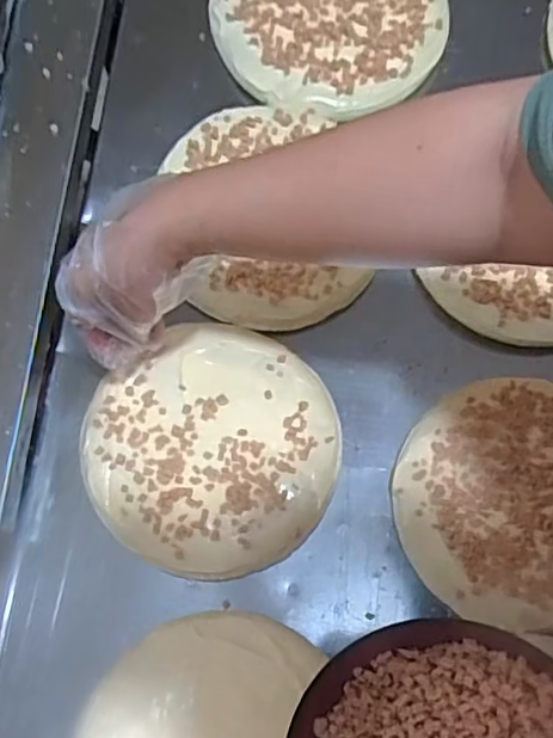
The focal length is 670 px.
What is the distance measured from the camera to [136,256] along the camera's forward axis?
16.82 inches

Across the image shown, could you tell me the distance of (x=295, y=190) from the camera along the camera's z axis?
38.7 cm

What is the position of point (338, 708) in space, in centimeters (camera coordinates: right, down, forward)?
(3.6, 19.6, 34.9)

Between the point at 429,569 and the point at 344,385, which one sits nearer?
the point at 429,569

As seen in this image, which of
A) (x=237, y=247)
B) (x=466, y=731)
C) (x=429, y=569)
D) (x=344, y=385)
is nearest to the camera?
(x=466, y=731)

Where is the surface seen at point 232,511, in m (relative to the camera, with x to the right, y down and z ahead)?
(-0.033, 0.111, 0.490)

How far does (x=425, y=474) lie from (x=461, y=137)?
0.247m

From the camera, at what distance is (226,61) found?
2.182 feet

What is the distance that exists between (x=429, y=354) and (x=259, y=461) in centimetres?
17.5

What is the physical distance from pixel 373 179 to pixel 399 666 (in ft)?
0.862

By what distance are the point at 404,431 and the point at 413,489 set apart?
56 millimetres

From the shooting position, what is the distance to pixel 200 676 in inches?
17.30

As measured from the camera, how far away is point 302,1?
67.1cm

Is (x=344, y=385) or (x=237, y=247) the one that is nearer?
(x=237, y=247)

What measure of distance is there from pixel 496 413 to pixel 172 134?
37.1 cm

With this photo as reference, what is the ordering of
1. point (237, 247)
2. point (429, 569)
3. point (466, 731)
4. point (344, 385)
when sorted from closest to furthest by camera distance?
point (466, 731), point (237, 247), point (429, 569), point (344, 385)

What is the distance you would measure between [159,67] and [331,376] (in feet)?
1.053

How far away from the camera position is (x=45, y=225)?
0.558 metres

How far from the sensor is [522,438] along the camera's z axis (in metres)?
0.523

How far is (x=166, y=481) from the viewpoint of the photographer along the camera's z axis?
19.58 inches

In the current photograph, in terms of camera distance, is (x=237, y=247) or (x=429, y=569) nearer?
(x=237, y=247)

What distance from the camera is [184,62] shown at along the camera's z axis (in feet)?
2.209

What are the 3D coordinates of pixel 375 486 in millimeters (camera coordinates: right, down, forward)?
(79, 98, 524)
